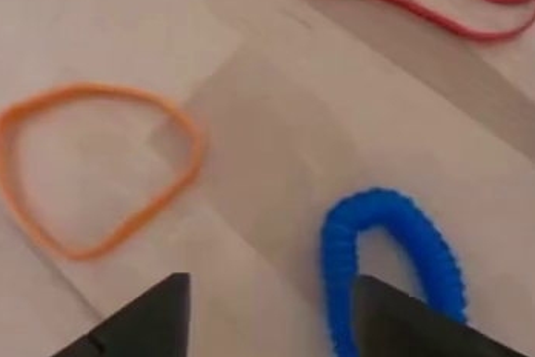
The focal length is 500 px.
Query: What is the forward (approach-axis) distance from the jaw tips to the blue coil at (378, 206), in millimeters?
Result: 39 mm
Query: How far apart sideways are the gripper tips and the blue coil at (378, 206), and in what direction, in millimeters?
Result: right 31 mm
